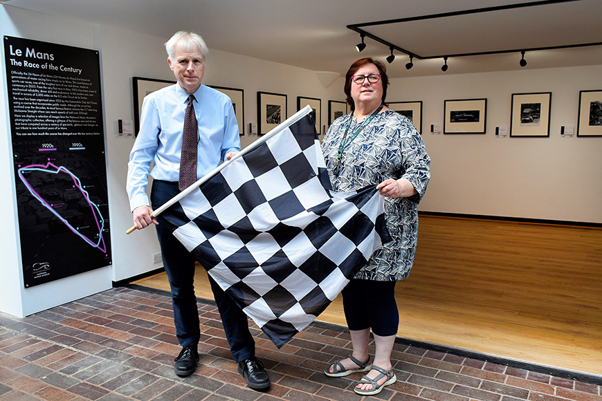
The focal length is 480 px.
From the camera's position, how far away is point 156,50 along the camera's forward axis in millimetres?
4594

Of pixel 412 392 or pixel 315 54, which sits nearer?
pixel 412 392

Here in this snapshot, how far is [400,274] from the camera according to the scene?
92.2 inches

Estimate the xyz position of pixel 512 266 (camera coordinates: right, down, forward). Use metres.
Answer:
(2.23, 0.70, 5.10)

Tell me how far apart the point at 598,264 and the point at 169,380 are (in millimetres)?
4736

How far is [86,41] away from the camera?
3.95 metres

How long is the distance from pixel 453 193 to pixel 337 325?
5455 millimetres

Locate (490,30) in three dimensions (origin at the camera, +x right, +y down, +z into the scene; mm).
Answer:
(1783, -1607, 4559)

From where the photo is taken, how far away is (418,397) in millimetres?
2367

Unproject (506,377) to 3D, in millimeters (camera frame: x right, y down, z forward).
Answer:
(1092, 945, 2576)

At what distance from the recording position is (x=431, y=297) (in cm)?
405

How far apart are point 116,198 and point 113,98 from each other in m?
0.87

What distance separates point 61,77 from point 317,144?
2.49m

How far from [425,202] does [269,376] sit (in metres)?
6.35

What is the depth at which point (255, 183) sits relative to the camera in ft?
7.61

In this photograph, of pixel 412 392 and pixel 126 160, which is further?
pixel 126 160

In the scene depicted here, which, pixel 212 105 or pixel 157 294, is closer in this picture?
pixel 212 105

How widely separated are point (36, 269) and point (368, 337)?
2553mm

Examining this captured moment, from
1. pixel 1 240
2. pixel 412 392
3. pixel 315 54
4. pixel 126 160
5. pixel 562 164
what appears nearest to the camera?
pixel 412 392

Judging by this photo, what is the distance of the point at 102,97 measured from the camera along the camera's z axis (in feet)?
13.4

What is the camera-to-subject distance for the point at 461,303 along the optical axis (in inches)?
154

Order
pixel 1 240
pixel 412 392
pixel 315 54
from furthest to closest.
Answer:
pixel 315 54 > pixel 1 240 > pixel 412 392

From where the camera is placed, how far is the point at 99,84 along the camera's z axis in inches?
160
